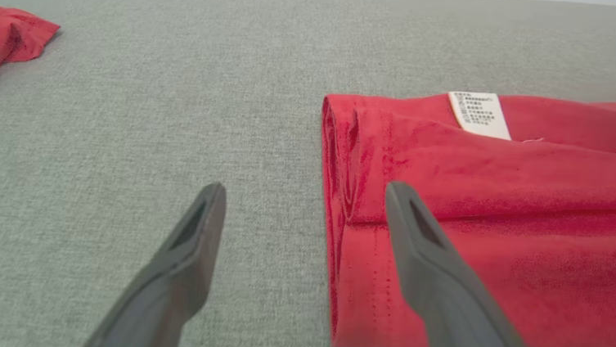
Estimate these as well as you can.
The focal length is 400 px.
The spot at pixel <325, 156> is at a depth of 19.8 cm.
Comparing the spot at pixel <114, 174> and the spot at pixel <178, 250>, the more distant object is the spot at pixel <114, 174>.
The distance from the spot at pixel <258, 346> to the spot at pixel <325, 156> is 9.4 cm.
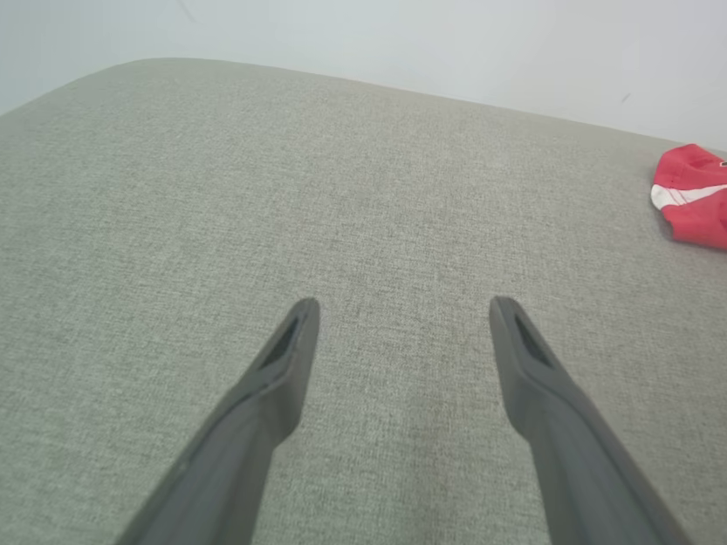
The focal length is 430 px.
The spot at pixel <132, 16> is at a depth of 57.3 cm.
Comparing the spot at pixel <47, 387> and the spot at pixel <367, 10>, the more distant object is the spot at pixel <367, 10>.
The distance from the spot at pixel <47, 387> to the spot at pixel <346, 132> is 23.1 cm.
